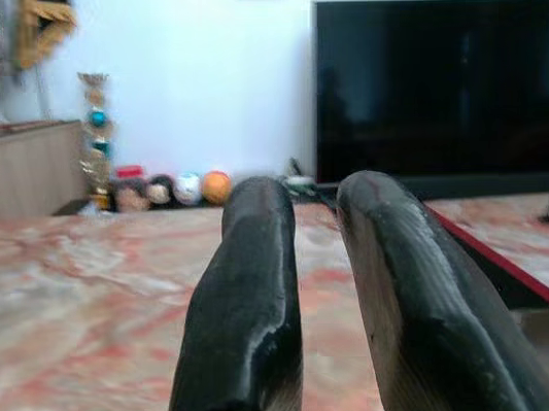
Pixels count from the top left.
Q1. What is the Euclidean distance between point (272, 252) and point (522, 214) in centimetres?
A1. 92.8 centimeters

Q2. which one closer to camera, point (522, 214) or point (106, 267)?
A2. Point (106, 267) is the nearer one.

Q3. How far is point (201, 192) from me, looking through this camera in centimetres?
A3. About 158.1 centimeters.

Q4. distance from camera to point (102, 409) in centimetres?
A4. The depth is 35.8 centimeters.

